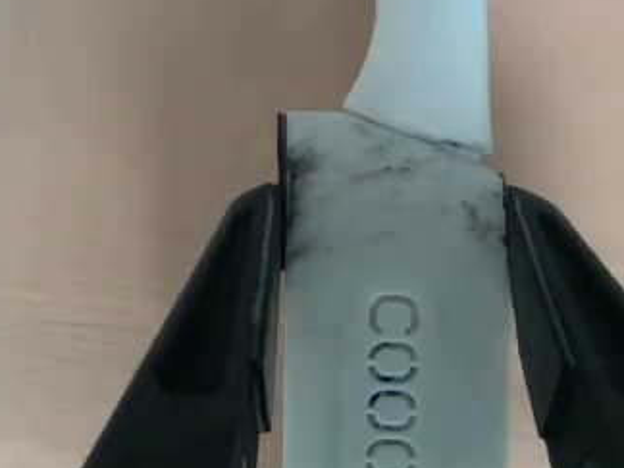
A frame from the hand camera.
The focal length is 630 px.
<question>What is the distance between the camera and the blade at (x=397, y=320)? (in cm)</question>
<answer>11.6 cm.</answer>
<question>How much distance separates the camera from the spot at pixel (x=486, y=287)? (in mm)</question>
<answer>118 mm.</answer>
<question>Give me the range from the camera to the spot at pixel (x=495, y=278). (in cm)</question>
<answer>11.9 cm.</answer>
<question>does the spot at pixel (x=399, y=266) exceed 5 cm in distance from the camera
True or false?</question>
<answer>True.</answer>
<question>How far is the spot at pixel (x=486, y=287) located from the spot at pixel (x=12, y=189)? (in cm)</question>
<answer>17.1 cm.</answer>
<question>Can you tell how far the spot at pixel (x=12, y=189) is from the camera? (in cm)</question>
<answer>21.9 cm.</answer>
